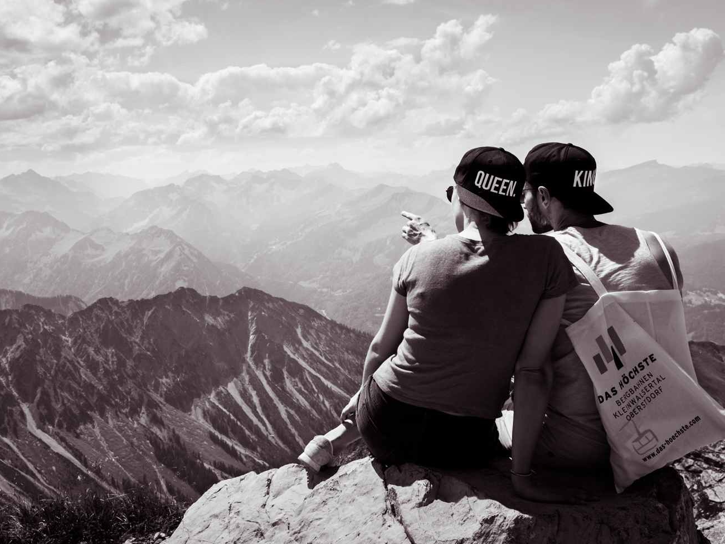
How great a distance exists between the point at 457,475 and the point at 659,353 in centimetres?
240

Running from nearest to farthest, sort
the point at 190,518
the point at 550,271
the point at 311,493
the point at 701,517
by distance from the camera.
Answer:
the point at 550,271 → the point at 311,493 → the point at 190,518 → the point at 701,517

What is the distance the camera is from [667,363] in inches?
188

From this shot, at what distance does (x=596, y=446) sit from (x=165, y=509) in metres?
7.68

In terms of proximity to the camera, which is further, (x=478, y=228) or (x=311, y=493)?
(x=311, y=493)

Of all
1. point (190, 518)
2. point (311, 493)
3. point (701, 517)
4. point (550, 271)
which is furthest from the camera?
point (701, 517)

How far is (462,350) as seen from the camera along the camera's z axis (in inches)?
191

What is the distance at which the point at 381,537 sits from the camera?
5206 millimetres

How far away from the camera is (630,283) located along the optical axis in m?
4.90

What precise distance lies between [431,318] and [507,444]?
2212mm

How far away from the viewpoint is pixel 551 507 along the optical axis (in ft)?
16.4

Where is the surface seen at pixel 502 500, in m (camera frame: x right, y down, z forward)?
(1.40, 2.29, 5.09)

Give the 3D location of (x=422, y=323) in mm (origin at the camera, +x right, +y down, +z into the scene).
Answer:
(589, 503, 4960)

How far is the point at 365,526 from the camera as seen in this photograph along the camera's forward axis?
17.8 ft

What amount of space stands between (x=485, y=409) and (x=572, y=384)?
92 cm

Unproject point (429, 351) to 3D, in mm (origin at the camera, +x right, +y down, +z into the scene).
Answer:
(657, 779, 4939)

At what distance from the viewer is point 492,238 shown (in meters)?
4.85

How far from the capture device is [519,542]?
15.4ft

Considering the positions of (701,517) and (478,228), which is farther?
(701,517)

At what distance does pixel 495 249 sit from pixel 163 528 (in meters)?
7.45

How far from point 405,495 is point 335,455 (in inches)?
54.5

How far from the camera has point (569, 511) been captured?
193 inches

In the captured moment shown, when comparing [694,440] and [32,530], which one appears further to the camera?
[32,530]
